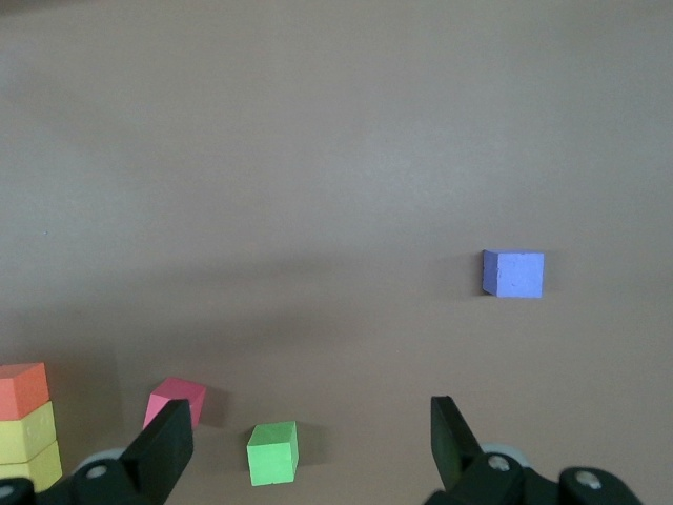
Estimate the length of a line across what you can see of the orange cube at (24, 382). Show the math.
True size ≈ 7.3 cm
Edges: (24, 364), (24, 416)
Size in the image = 416 - 364 = 52 px
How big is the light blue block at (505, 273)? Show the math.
True size ≈ 7.4 cm
Edges: (484, 273), (543, 273)
Size in the image = 543 - 484 = 59 px
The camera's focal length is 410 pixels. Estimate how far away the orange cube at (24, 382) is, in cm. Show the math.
Depth = focal length × true size / size in the image = 410 × 7.3 / 52 = 57.6 cm
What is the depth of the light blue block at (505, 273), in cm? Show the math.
Depth = focal length × true size / size in the image = 410 × 7.4 / 59 = 51.4 cm
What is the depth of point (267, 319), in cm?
59.8
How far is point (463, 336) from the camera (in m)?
0.594
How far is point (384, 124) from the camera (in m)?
0.567
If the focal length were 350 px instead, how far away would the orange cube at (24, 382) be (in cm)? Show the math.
Depth = focal length × true size / size in the image = 350 × 7.3 / 52 = 49.1 cm
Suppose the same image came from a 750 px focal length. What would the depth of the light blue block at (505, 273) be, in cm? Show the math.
Depth = focal length × true size / size in the image = 750 × 7.4 / 59 = 94.1 cm
